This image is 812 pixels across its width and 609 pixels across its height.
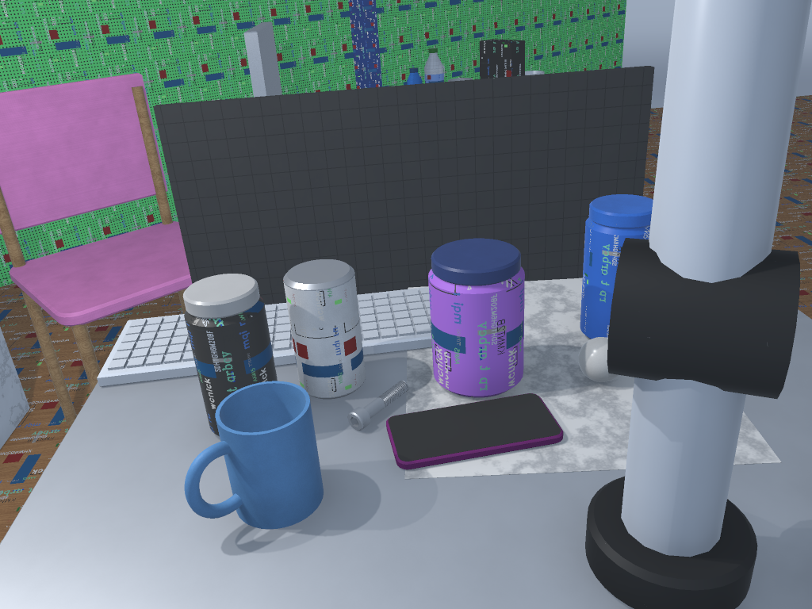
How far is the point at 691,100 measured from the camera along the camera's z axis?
32.9 centimetres

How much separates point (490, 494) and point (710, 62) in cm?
34.0

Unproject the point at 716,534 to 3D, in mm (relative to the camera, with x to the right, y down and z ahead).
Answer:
(190, 141, 417)

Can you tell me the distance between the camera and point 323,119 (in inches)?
42.36

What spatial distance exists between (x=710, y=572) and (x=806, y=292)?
7.175ft

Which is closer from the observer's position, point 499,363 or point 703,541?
point 703,541

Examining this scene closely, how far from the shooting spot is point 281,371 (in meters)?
0.709

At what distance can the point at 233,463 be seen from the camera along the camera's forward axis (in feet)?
1.599

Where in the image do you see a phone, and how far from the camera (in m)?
(472, 430), 0.583 m

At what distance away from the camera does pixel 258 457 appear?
476 mm

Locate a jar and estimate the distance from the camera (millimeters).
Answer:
(227, 337), 556 millimeters

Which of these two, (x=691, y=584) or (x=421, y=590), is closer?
(x=691, y=584)

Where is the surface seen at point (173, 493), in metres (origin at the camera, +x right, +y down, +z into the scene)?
(-0.187, 0.152, 0.548)

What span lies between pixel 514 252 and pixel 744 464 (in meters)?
0.254

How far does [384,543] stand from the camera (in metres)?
0.486

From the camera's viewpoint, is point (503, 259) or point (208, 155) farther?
point (208, 155)

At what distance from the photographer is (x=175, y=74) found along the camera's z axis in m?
2.987

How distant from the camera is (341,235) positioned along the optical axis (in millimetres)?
1161

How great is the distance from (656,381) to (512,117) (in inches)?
31.63
